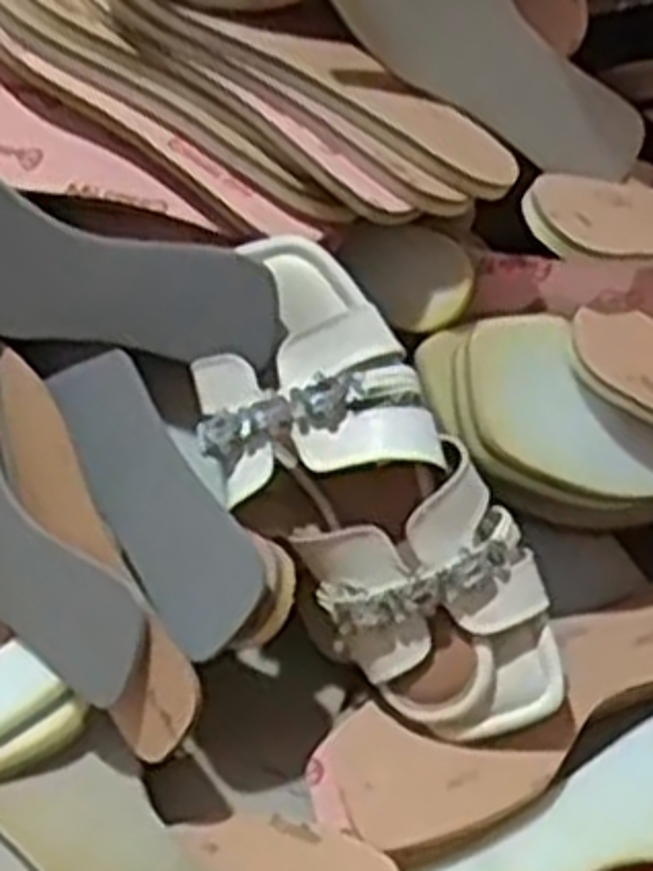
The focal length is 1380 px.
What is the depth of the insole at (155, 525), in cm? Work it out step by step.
Edge pixels: (84, 359), (236, 636)
Actual size ~ 14.4 cm
Size in the image = sqrt((236 - 84)**2 + (636 - 359)**2) = 316 px
Depth = focal length * actual size / size in the image = 1380 * 14.4 / 316 = 62.9 cm
